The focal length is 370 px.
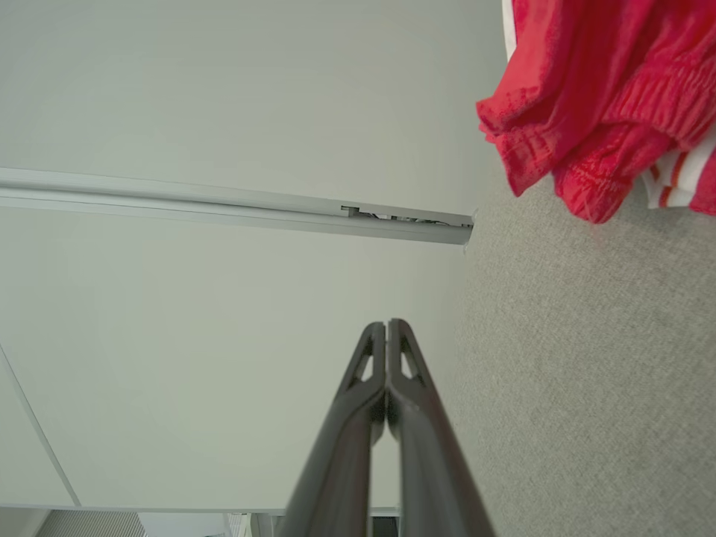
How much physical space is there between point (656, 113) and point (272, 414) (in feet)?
3.17

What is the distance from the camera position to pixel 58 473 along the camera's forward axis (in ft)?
3.31

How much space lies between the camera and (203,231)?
0.76 m

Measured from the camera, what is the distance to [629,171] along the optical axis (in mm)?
134

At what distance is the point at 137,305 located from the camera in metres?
0.82

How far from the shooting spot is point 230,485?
102.5 cm

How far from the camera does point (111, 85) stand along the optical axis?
0.66 metres

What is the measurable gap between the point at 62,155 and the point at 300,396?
0.69 meters

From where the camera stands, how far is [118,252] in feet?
2.54

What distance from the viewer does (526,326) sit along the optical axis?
26.5 centimetres

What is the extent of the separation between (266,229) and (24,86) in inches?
18.54

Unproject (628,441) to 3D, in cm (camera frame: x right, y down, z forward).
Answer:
(12.6, 8.0, 15.6)

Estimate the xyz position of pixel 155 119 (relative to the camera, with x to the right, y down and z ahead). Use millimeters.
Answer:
(-357, -262, 681)

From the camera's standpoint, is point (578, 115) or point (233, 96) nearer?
point (578, 115)

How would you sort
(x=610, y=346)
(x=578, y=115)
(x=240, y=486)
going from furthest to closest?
(x=240, y=486)
(x=610, y=346)
(x=578, y=115)

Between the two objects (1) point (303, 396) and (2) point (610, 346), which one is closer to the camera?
(2) point (610, 346)

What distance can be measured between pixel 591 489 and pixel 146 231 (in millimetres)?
819

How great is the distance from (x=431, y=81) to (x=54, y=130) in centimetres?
67.7

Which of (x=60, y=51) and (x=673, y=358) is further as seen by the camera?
(x=60, y=51)

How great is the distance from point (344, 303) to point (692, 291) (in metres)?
0.69

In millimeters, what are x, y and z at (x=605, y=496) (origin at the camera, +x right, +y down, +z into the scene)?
(122, 112, 163)

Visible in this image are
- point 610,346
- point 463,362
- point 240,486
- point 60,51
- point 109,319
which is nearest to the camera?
point 610,346

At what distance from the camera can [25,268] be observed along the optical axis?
2.597 feet
